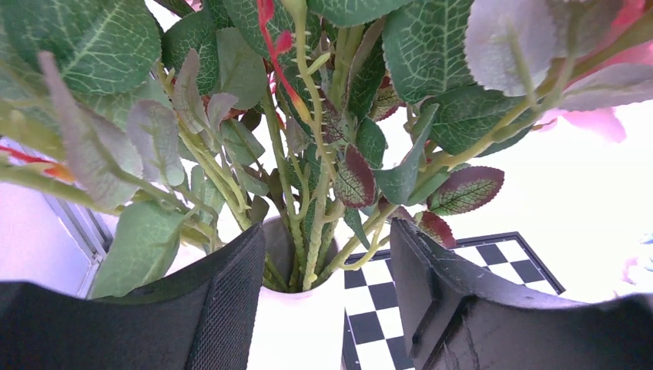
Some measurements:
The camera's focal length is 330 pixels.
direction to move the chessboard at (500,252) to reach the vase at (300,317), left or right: left
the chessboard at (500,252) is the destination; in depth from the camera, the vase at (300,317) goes farther
